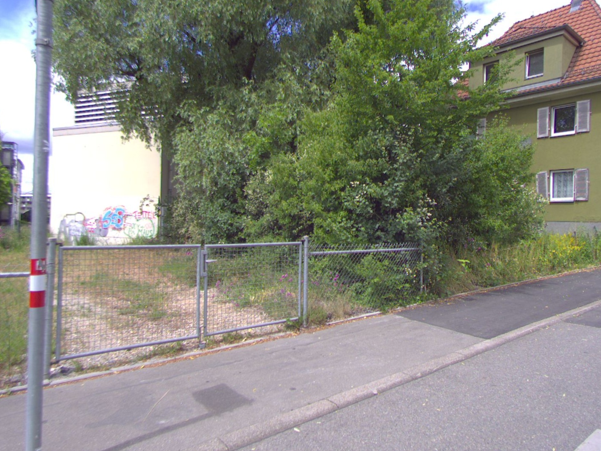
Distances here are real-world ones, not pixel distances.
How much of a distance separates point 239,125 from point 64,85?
37.1ft

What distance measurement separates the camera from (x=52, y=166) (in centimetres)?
2669

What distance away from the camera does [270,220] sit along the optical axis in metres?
11.2

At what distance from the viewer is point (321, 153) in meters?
8.08

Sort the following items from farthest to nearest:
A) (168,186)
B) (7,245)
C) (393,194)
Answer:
(168,186)
(7,245)
(393,194)

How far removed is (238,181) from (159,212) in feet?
39.4

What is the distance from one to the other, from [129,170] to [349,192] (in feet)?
63.9

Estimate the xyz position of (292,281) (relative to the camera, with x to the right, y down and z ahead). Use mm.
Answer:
(-158, 1030, 8218)

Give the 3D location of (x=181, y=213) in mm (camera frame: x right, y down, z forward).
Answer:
(-4647, -452, 16601)

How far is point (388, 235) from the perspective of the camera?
25.2 feet

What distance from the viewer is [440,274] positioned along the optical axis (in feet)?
25.0

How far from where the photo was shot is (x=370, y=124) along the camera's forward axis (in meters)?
8.03

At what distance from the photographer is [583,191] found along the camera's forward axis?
17261 millimetres

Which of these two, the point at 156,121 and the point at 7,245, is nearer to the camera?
the point at 156,121

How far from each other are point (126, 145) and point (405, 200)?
68.5ft

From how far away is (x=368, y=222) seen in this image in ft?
25.2

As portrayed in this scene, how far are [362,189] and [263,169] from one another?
4366mm

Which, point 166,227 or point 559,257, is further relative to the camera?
point 166,227

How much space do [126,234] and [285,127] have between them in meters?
15.5

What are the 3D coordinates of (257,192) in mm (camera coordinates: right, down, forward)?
(-1169, -855, 11426)

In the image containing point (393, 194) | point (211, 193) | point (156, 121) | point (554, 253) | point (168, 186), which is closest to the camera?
point (393, 194)

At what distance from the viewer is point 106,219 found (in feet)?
81.9

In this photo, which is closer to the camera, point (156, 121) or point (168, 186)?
point (156, 121)
